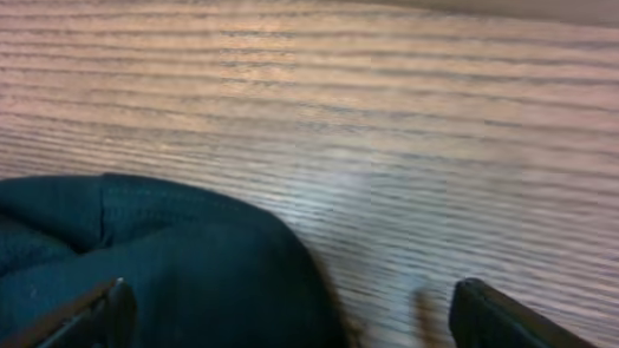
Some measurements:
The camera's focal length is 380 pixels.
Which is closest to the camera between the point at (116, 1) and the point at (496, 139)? the point at (496, 139)
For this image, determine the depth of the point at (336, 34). 16.5 centimeters
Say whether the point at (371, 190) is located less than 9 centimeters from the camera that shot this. no
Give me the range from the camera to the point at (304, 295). 12.9 centimeters
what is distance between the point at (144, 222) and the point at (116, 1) 11.5 centimeters
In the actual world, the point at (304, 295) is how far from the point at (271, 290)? 1.2 centimeters
